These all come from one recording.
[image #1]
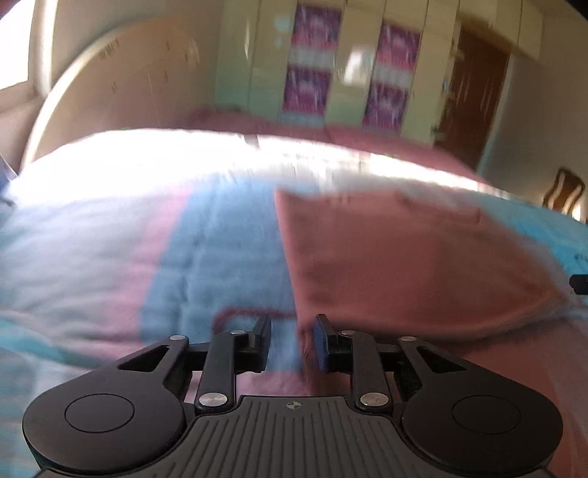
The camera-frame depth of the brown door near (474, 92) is 2.28 metres.
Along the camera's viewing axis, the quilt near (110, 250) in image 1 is 0.22 metres out.
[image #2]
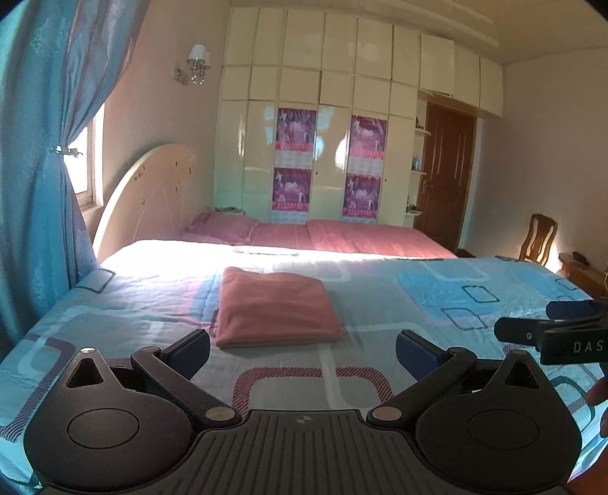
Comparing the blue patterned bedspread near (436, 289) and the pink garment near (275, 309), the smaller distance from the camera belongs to the pink garment.
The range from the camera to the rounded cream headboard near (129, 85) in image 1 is 0.70 metres.
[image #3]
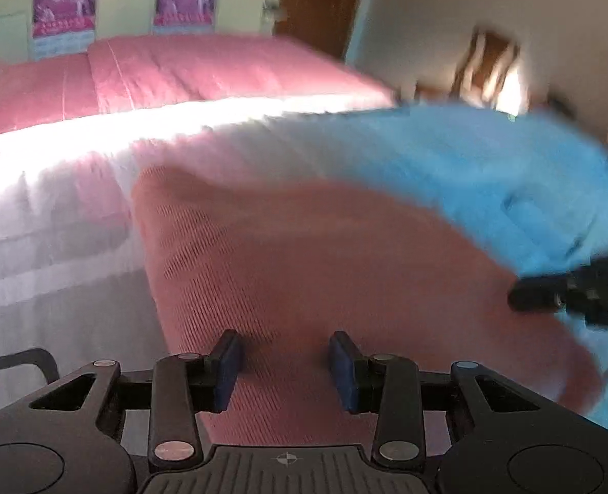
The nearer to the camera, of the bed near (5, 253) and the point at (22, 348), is the point at (22, 348).
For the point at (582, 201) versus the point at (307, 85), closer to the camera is the point at (582, 201).
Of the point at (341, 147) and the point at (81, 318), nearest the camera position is the point at (81, 318).
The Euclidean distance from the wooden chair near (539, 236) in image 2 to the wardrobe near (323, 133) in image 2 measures 2.61 metres.
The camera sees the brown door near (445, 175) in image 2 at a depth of 3.31 metres.
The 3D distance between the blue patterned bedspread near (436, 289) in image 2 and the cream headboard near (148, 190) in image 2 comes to 1.34 metres.
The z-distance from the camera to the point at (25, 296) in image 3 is 0.20 metres.
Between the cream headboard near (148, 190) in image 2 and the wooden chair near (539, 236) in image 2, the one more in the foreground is the cream headboard.
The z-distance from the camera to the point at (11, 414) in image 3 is 0.06 metres.
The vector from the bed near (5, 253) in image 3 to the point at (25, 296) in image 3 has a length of 0.05 metres.
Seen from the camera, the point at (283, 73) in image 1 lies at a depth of 1.98 metres.
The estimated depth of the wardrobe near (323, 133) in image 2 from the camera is 2.69 metres.
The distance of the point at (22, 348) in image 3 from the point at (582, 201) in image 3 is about 0.72 metres.
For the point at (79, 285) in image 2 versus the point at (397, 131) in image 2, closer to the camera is the point at (79, 285) in image 2.
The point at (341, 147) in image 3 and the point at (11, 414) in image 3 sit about 0.41 metres from each other.
